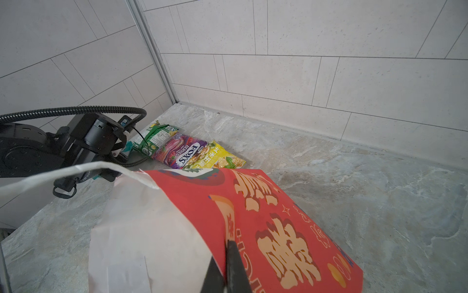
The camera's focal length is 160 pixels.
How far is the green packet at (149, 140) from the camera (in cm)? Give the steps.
Actual size ≈ 14.7 cm
Edge pixels: (137, 150), (169, 125)
Size in pixels = √((169 - 137)² + (150 - 125)²) = 41 px
Distance from the camera = focal length · actual size / size in pixels = 160 · 14.7 / 41 = 57.4 cm
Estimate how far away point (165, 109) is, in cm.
85.4
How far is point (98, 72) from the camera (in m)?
0.592
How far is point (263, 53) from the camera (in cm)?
46.7
